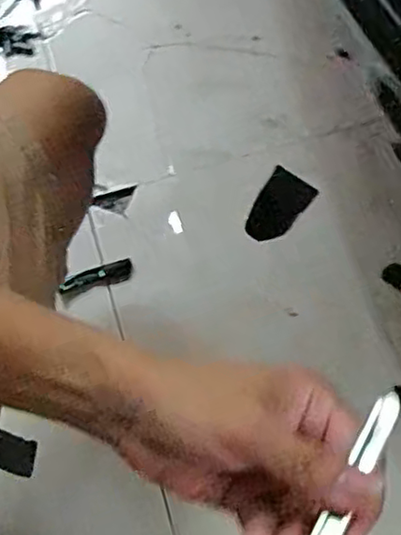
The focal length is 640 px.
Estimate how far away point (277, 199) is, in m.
0.841
